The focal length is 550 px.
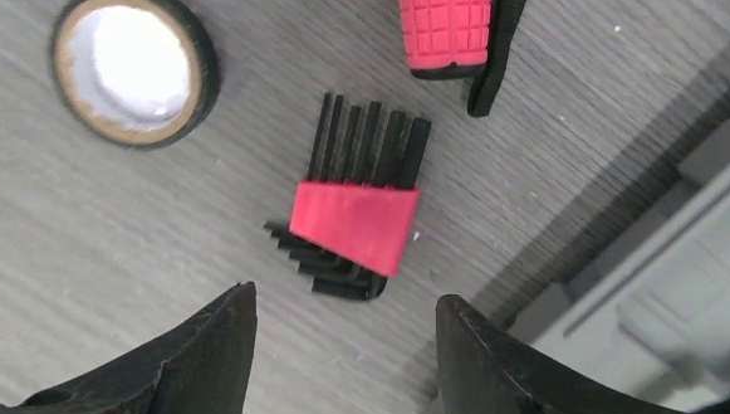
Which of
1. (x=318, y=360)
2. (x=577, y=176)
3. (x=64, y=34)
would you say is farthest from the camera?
(x=318, y=360)

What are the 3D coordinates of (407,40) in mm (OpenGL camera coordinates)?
(10, 40, -133)

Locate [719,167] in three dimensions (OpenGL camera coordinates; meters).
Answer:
(0.087, 0.009, -0.135)

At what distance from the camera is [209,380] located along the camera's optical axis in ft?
0.33

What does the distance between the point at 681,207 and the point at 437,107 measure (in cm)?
6.9

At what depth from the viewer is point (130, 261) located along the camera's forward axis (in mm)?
177

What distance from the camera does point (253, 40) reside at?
0.493 ft

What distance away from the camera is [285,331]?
18.5 cm

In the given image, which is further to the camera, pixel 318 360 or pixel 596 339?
pixel 318 360

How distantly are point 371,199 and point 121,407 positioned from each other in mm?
100

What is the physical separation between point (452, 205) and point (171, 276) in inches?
3.74

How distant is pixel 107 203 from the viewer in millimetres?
170

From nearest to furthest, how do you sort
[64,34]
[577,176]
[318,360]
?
[64,34], [577,176], [318,360]

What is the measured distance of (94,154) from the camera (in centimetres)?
16.4

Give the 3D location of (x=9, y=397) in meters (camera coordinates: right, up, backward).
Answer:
(-0.137, -0.073, -0.201)

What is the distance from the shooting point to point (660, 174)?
0.16 m

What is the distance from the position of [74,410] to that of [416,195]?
109 millimetres

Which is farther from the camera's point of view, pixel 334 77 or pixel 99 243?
pixel 99 243

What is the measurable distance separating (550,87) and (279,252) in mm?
94

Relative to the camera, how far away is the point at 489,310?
0.18 m

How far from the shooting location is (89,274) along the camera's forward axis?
180mm

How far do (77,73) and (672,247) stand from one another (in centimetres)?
16.2

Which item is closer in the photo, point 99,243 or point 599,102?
point 599,102
